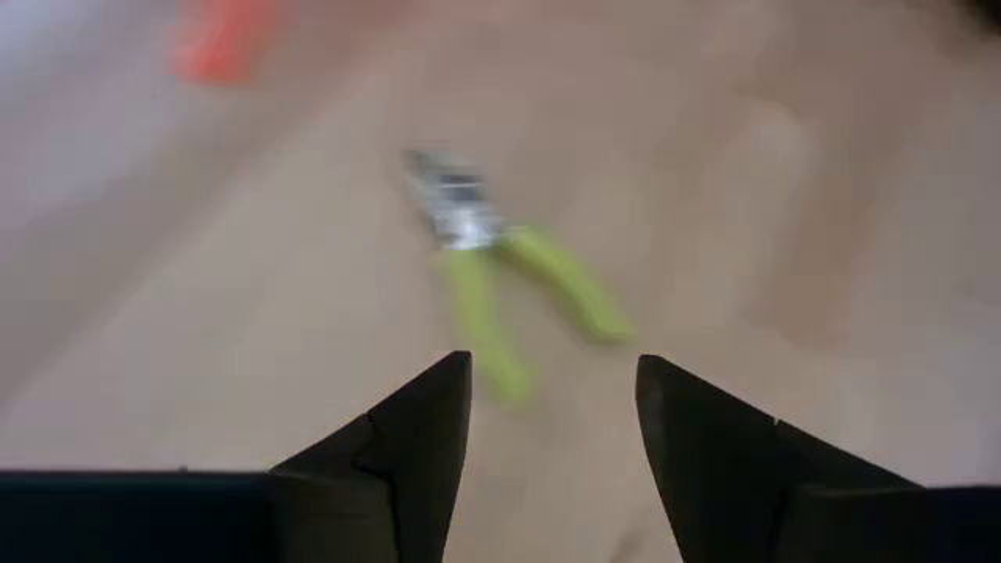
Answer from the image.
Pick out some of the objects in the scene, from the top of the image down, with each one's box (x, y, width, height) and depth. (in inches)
1. orange plastic object: [177, 0, 98, 83]; 10.8 in
2. green handled pliers: [405, 152, 227, 251]; 9.9 in

